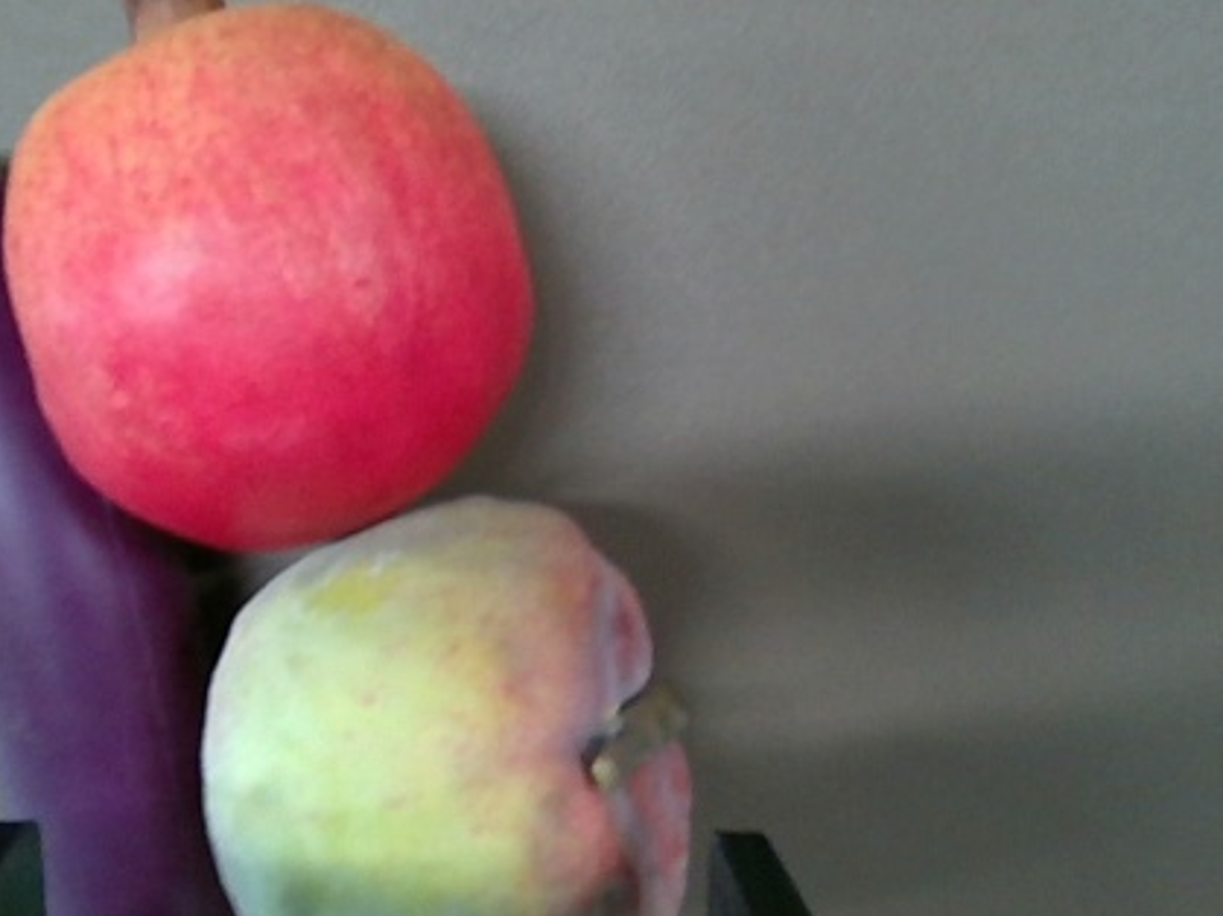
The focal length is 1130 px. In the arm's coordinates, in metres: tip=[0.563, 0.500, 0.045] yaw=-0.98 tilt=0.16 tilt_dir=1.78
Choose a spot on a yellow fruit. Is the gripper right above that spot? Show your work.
Yellow fruit: pixel (439, 771)
Going straight down, the gripper lands at: (385, 853)
Gap right in the picture ~ 0.011 m
Gap up in the picture ~ 0.018 m
Picture right, in the arm's axes = (cos(yaw), sin(yaw)) = (cos(-0.98), sin(-0.98)) = (0.557, -0.830)
Picture up, in the arm's axes = (-sin(yaw), cos(yaw)) = (0.830, 0.557)
Move = gap right * picture right + gap up * picture up = 0.011 * (0.557, -0.830) + 0.018 * (0.830, 0.557) = (0.021, 0.001) m
New position = tip + move = (0.563, 0.500) + (0.021, 0.001) = (0.584, 0.501) m
Length of the move = sqrt(0.021**2 + 0.001**2) = 0.021 m
Lined up (within 0.02 m)? 0.021 >= 0.02, so no
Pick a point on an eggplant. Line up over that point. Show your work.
Eggplant: pixel (59, 646)
Going straight down, the gripper lands at: (385, 853)
Gap right in the picture ~ -0.052 m
Gap up in the picture ~ 0.028 m
Picture right, in the arm's axes = (cos(yaw), sin(yaw)) = (cos(-0.98), sin(-0.98)) = (0.557, -0.830)
Picture up, in the arm's axes = (-sin(yaw), cos(yaw)) = (0.830, 0.557)
Move = gap right * picture right + gap up * picture up = -0.052 * (0.557, -0.830) + 0.028 * (0.830, 0.557) = (-0.006, 0.059) m
New position = tip + move = (0.563, 0.500) + (-0.006, 0.059) = (0.557, 0.559) m
Length of the move = sqrt((-0.006)**2 + 0.059**2) = 0.059 m
Already lined up (within 0.02 m)? 0.059 >= 0.02, so no
